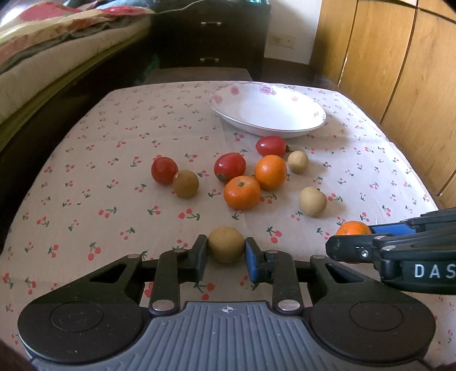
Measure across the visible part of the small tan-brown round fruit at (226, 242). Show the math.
Real size ≈ 2.7 cm
Opposite edges: (226, 226), (226, 263)
Size in pixels = 263 - 226 = 37 px
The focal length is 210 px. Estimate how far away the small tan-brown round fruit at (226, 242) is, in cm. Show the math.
Depth = focal length * real size / size in pixels = 210 * 2.7 / 37 = 15.3 cm
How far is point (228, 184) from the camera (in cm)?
19.7
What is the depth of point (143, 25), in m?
0.635
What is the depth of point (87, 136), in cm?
26.6
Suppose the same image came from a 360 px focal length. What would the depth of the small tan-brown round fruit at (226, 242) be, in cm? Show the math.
Depth = focal length * real size / size in pixels = 360 * 2.7 / 37 = 26.3 cm
